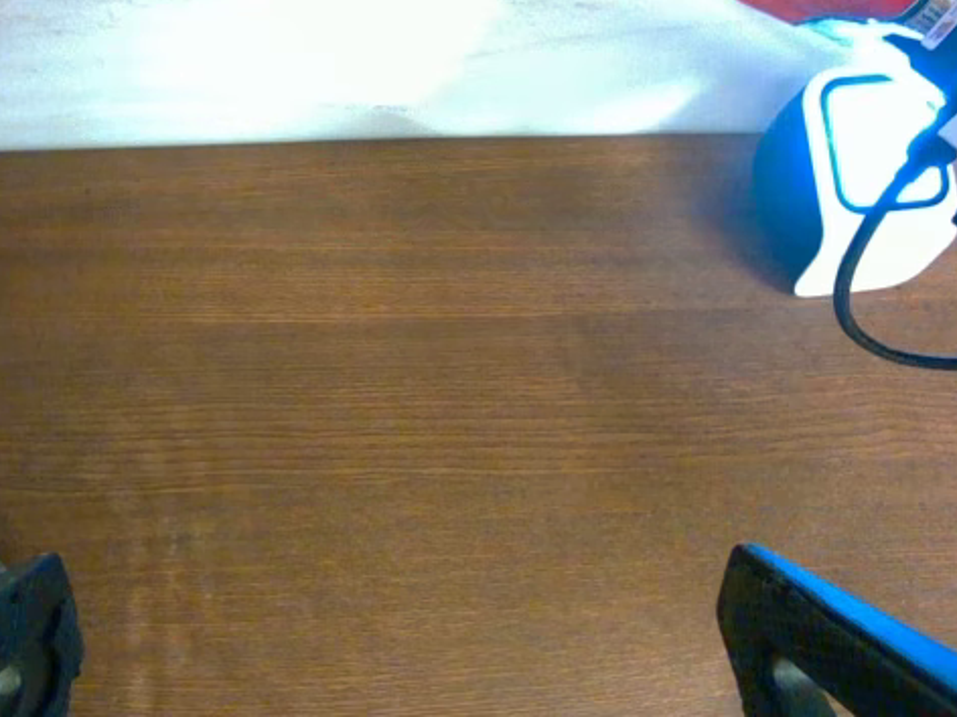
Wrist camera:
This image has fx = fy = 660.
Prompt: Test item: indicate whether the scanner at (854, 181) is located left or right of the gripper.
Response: right

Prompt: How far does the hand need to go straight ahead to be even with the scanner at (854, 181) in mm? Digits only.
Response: 327

